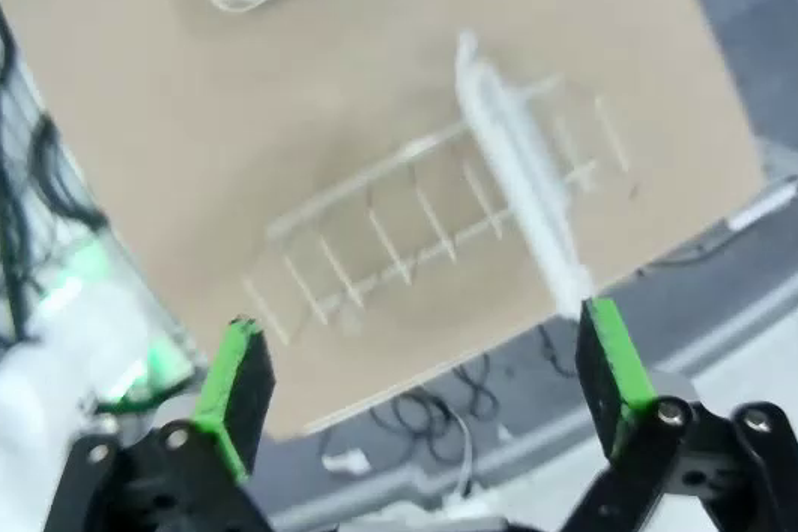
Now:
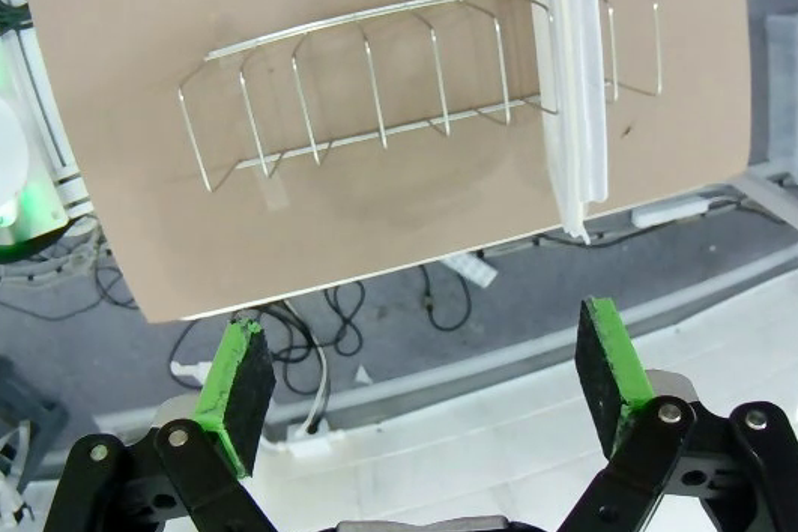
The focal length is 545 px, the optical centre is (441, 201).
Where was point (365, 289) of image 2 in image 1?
[489, 356]
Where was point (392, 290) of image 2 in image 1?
[515, 351]
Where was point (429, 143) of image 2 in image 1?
[458, 256]
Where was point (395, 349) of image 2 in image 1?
[530, 403]
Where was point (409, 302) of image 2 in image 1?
[533, 358]
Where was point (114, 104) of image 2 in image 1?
[202, 283]
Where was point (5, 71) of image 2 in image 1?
[106, 261]
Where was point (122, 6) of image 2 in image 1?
[184, 208]
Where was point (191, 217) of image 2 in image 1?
[287, 355]
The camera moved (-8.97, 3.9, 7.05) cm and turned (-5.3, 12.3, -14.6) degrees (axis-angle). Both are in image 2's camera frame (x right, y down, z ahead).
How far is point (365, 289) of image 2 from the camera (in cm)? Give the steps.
In image 1: (489, 356)
Lens distortion: small
Corrected for the turn = (489, 356) rotated by (5.3, -12.3, 14.6) degrees = (339, 297)
Shift in x = 339 - 365 = -26 px
Pixels from centre = 339 - 441 = -102 px
Depth = (focal length * move right - pixels from centre * move ahead) / shift = (545 * (-8.97) - (-102) * 7.05) / (-26) = (-4888.65 - (-719.1)) / (-26) = -4169.55 / (-26) = 160.4 cm
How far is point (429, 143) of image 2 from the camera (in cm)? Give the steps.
In image 1: (458, 256)
Lens distortion: small
Corrected for the turn = (458, 256) rotated by (5.3, -12.3, 14.6) degrees = (333, 194)
Shift in x = 333 - 429 = -96 px
Pixels from centre = 333 - 441 = -108 px
Depth = (focal length * move right - pixels from centre * move ahead) / shift = (545 * (-8.97) - (-108) * 7.05) / (-96) = (-4888.65 - (-761.4)) / (-96) = -4127.25 / (-96) = 43.0 cm
